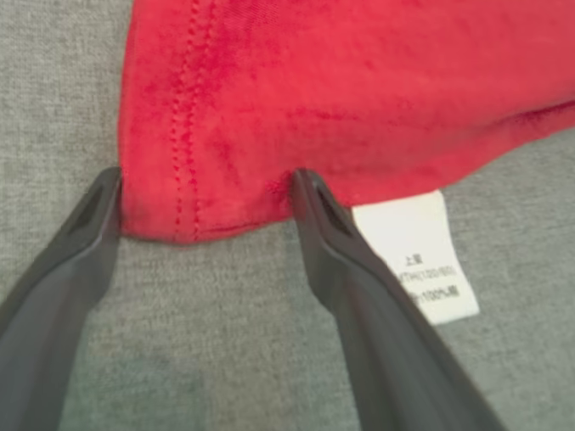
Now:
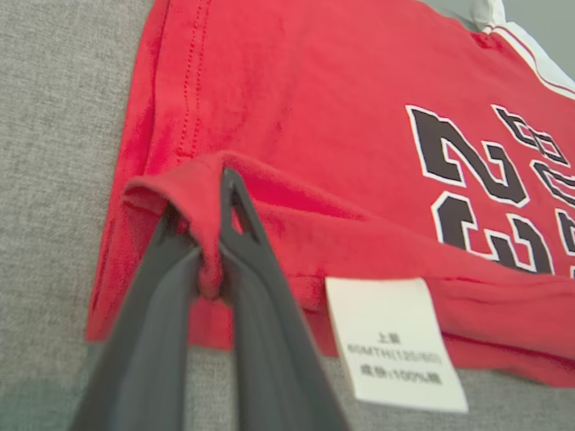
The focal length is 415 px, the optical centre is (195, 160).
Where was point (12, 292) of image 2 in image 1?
out of view
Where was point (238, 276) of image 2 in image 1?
on the gripper
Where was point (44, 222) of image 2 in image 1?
out of view
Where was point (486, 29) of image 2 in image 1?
out of view
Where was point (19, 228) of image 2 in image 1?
out of view
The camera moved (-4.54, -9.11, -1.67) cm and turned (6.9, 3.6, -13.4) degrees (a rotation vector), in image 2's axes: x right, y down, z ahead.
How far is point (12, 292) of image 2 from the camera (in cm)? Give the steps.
In image 1: out of view, so can't triangulate
Estimated depth ≈ 11.0 cm
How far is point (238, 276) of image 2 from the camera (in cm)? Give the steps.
In image 1: it moves with the camera, so can't triangulate
Estimated depth ≈ 7.6 cm
